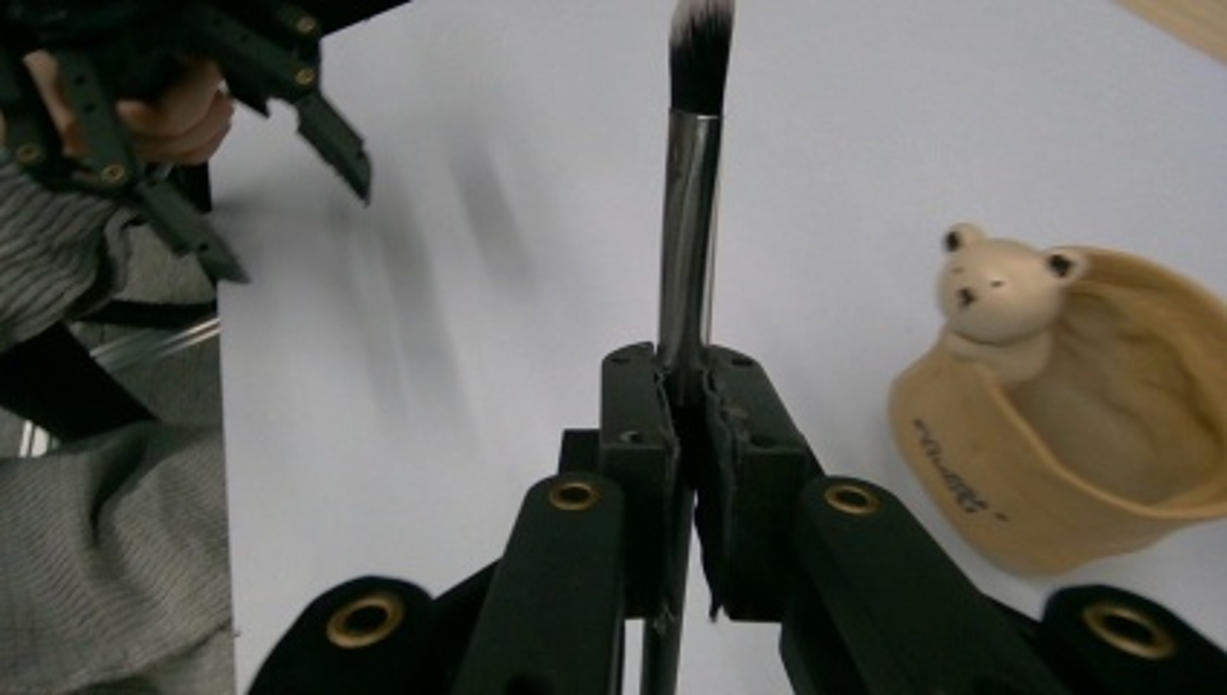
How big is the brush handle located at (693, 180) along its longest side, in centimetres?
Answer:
About 4.0cm, I think.
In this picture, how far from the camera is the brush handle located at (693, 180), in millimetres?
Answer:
Roughly 82mm.
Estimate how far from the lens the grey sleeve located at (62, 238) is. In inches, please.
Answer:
Roughly 11.6in from the viewpoint.
